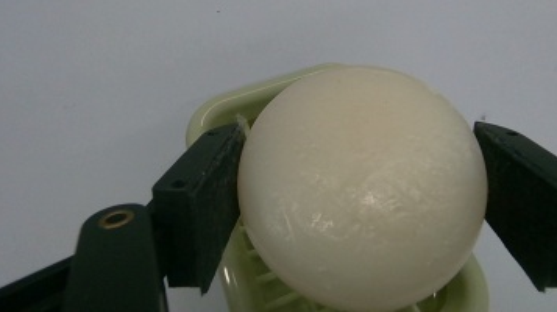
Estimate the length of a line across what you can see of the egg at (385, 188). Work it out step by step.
True size ≈ 5.9 cm
Endpoints: (239, 188), (486, 188)
Size in pixels = 486 - 239 = 247 px
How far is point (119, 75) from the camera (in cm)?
18.3
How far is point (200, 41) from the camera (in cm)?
19.8
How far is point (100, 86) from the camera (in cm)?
18.0
